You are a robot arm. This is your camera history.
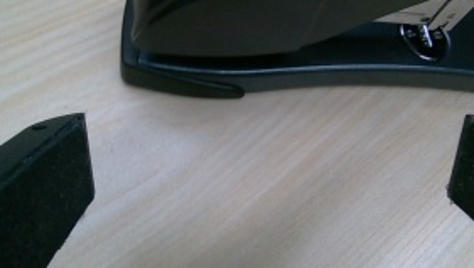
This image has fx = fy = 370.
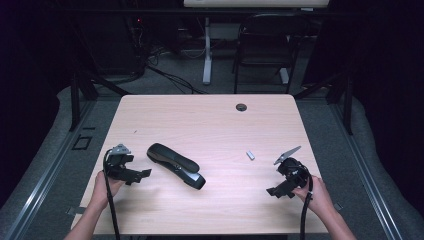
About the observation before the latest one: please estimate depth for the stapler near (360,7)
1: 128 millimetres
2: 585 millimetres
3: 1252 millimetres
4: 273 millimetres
1
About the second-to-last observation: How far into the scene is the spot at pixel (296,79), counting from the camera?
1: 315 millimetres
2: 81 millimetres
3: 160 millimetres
3
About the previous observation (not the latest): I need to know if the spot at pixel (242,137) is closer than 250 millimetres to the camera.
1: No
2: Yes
2
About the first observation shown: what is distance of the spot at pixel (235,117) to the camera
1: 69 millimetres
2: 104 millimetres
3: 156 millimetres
3
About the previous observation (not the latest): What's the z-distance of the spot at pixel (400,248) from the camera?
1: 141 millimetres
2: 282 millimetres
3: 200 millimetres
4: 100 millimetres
1
